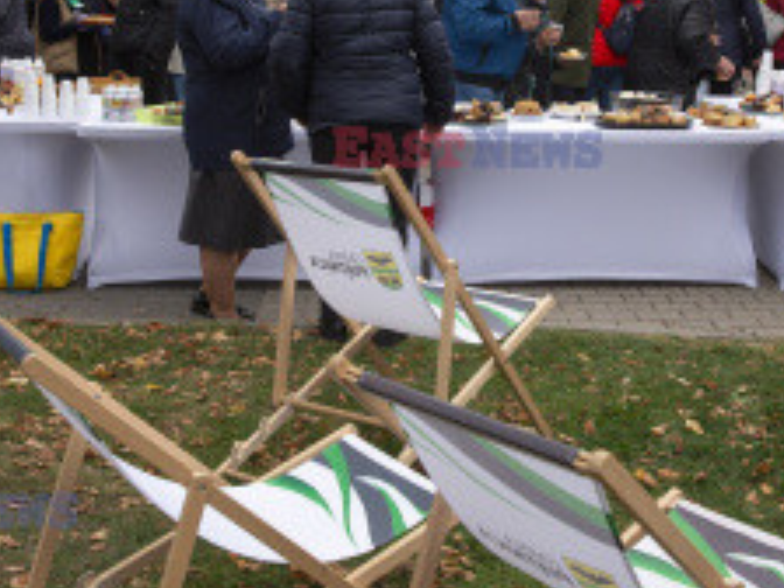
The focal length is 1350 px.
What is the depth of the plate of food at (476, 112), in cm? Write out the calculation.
Endpoints: (453, 112), (506, 112)
Actual span ≈ 28.6 cm
Apparent span = 506 - 453 = 53 px
Distance from the camera = focal length × actual span / apparent span = 1350 × 28.6 / 53 = 728.5 cm
